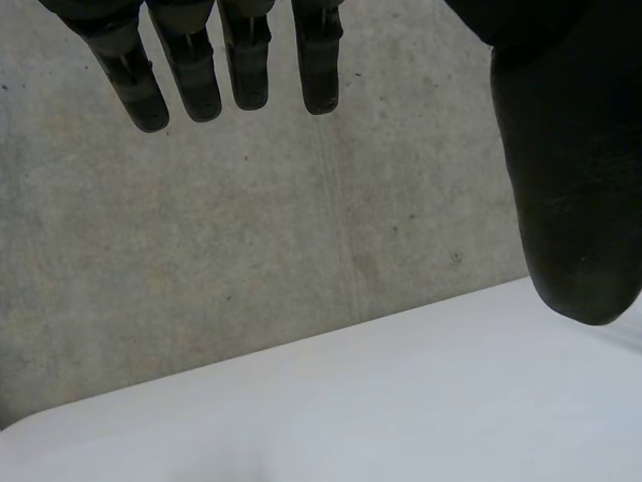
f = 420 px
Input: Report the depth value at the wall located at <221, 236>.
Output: Around 684 millimetres
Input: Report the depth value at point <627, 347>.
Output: Around 546 millimetres
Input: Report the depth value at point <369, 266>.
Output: Around 752 millimetres
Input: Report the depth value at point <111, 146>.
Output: Around 631 millimetres
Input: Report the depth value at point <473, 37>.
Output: Around 754 millimetres
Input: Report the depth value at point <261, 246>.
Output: Around 701 millimetres
